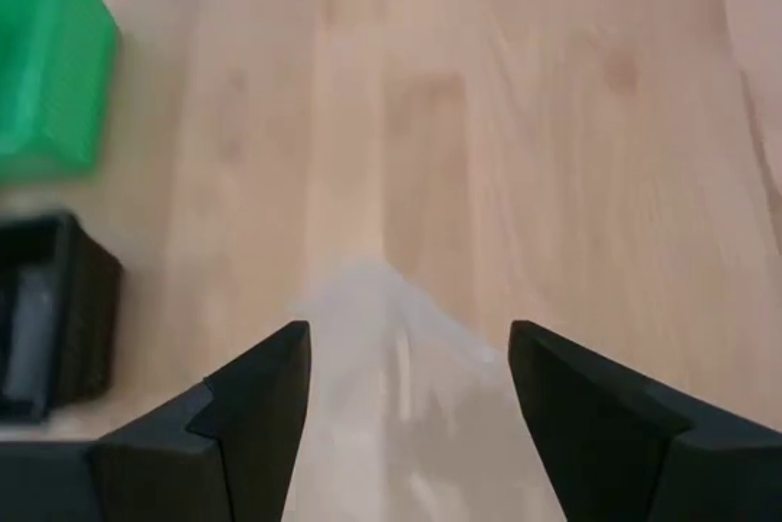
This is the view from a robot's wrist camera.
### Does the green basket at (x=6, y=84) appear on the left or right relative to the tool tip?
From what I can see, left.

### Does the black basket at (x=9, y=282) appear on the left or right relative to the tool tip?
From what I can see, left.

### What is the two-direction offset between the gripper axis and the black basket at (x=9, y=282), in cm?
To line the gripper up with the black basket at (x=9, y=282) in its own frame, it should move 24.5 cm to the left and 5.8 cm down.

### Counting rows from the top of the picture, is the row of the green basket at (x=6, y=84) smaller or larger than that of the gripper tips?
The row number is smaller for the green basket at (x=6, y=84).

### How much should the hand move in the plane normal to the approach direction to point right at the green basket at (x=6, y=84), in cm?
Move 28.5 cm to the left and 6.4 cm up.

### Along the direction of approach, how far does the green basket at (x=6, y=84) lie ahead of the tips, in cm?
The green basket at (x=6, y=84): 27.8 cm.

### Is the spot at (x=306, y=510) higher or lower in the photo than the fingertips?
In the photo, the spot at (x=306, y=510) appears lower than the fingertips.

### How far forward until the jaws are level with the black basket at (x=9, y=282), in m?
Looks like 0.183 m.

